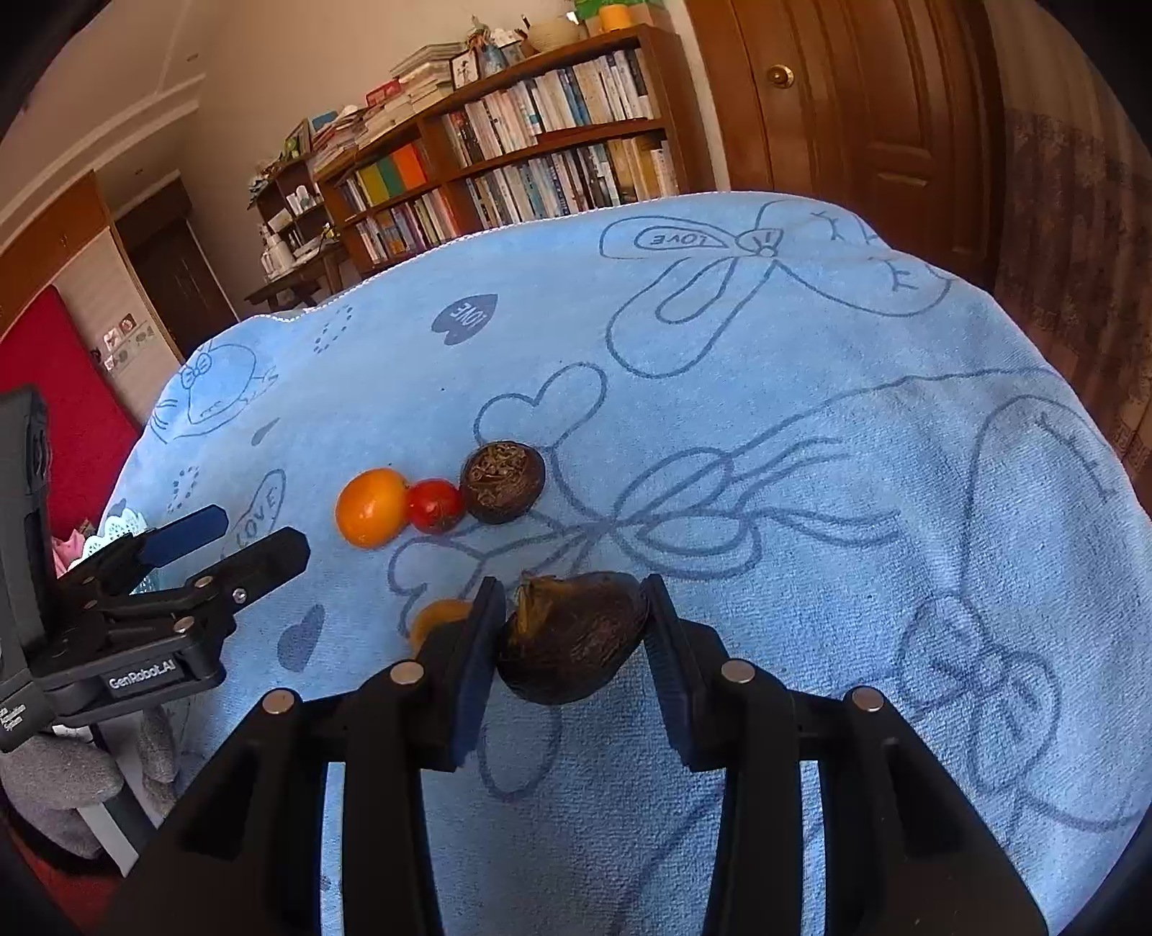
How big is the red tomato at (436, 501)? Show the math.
True span ≈ 2.5 cm
Edge pixels: (436, 478), (436, 533)
Span in the image = 533 - 478 = 55 px
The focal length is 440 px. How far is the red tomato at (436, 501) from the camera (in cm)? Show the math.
Distance from the camera = focal length × true span / span in the image = 440 × 2.5 / 55 = 20.0 cm
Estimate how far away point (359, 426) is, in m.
0.29
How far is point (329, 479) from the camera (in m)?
0.26
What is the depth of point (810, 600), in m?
0.13
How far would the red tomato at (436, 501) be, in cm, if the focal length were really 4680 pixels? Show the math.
Distance from the camera = focal length × true span / span in the image = 4680 × 2.5 / 55 = 212.7 cm
